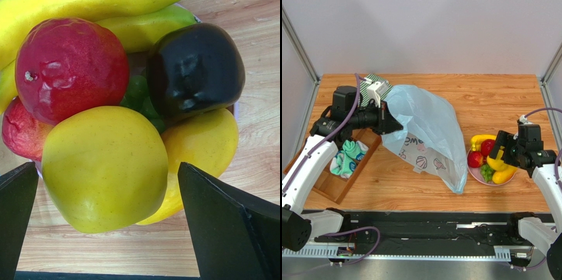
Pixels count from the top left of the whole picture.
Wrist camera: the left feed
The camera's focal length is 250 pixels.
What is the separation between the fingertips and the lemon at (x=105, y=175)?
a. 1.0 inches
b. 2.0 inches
a
